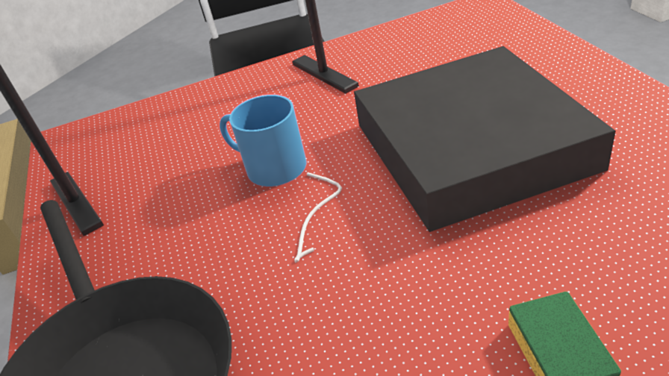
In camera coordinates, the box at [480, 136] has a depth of 711 millimeters.
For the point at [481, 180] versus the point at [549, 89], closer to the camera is the point at [481, 180].
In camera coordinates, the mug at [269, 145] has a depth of 758 millimeters.
